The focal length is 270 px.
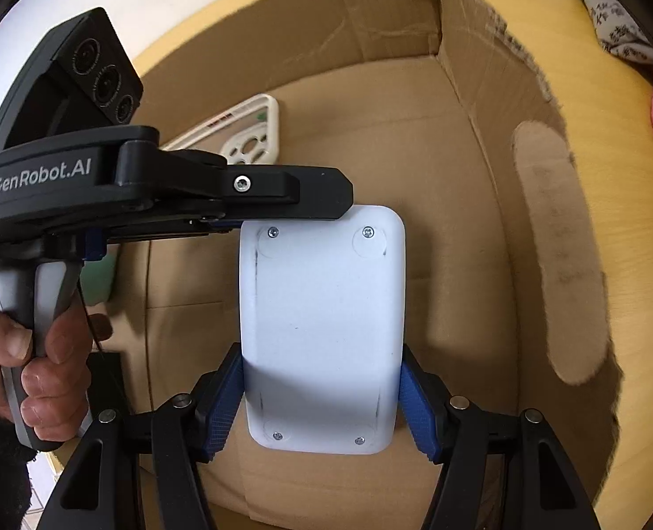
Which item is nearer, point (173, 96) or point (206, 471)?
point (206, 471)

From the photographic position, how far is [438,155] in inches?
5.49

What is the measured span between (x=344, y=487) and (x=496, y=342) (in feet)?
0.398

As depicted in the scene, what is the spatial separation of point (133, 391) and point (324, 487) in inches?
7.79

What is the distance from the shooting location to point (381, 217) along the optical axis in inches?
3.97

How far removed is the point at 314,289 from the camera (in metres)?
0.101

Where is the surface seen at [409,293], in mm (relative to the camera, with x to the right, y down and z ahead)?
(42, 14, 134)

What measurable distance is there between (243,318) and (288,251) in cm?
3.3

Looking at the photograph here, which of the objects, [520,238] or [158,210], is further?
[520,238]

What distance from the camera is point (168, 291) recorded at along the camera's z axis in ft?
0.624

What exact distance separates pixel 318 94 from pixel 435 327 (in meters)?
0.176

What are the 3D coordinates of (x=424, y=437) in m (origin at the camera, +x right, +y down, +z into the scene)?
(0.032, 0.054, 0.069)

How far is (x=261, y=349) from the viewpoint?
0.338 feet

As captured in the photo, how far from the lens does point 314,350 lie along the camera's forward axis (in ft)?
0.332

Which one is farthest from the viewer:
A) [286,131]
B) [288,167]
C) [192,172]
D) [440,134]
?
[286,131]

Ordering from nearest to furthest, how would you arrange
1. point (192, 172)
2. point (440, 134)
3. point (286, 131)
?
point (192, 172) < point (440, 134) < point (286, 131)

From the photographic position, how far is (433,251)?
0.437 ft

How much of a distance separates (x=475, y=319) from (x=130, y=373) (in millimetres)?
285

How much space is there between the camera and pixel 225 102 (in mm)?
200

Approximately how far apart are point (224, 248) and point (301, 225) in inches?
3.79

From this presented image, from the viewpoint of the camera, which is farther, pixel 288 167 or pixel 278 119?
pixel 278 119

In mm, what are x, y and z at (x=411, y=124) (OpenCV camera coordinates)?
(53, -88, 148)

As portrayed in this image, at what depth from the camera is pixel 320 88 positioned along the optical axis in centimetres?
17.5
